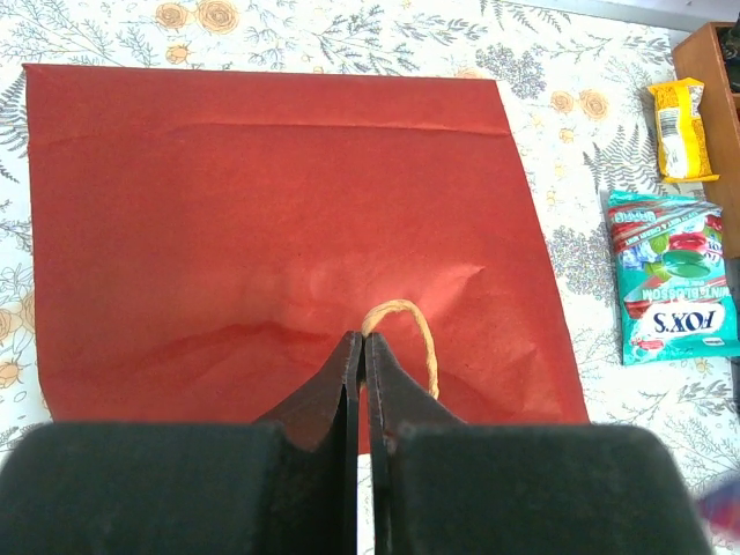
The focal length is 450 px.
(1) Give me the range from the camera to the spot at pixel column 655, row 248. Answer in a sentence.
Solution: The camera's distance to the spot at pixel column 655, row 248 comes out to 17.9 inches.
(2) distance the spot at pixel column 631, row 160 and the spot at pixel column 105, row 288
Answer in a sentence.
Solution: Measured point to point, the spot at pixel column 631, row 160 and the spot at pixel column 105, row 288 are 20.6 inches apart.
(3) Is it more than 8 inches from the camera to the spot at pixel column 29, row 27? Reply YES or NO.
Solution: YES
(4) In terms of distance to the camera, which is greater: the spot at pixel column 703, row 223 or the spot at pixel column 143, row 271? Answer in a sentence.
Solution: As for the spot at pixel column 703, row 223 and the spot at pixel column 143, row 271, the farther away is the spot at pixel column 703, row 223.
(5) Guess how far the spot at pixel column 638, row 27 is from the lens. Answer in a sentence.
Solution: Relative to the camera, the spot at pixel column 638, row 27 sits at a depth of 20.9 inches.
